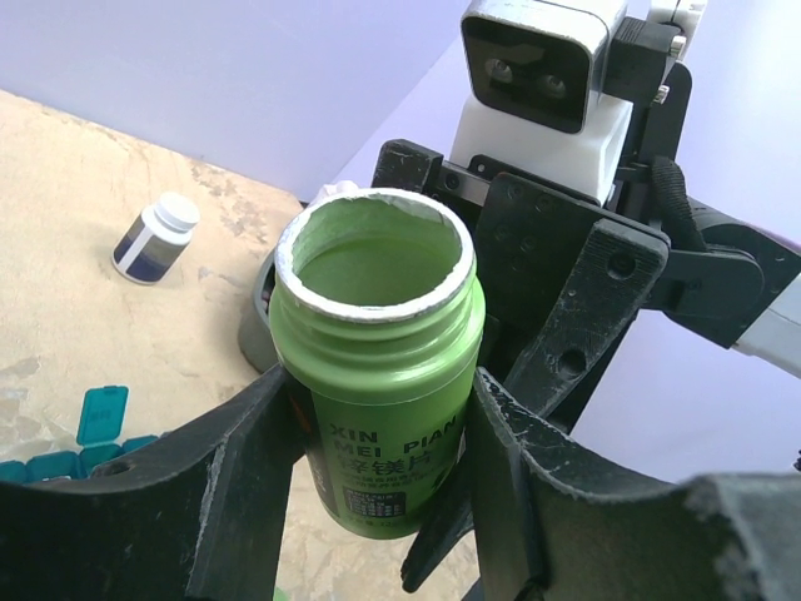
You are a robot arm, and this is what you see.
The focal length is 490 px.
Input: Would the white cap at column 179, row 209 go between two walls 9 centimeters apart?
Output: Yep
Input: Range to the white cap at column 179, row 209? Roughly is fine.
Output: Close to 18 inches.
